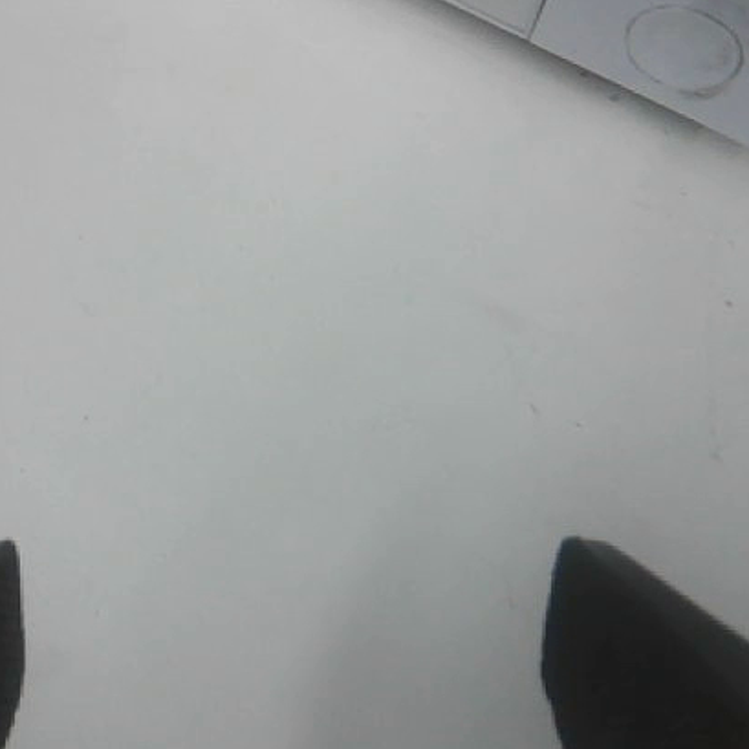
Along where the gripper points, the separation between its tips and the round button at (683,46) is 0.203m.
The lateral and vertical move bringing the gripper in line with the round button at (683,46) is 0.130m right and 0.064m up.
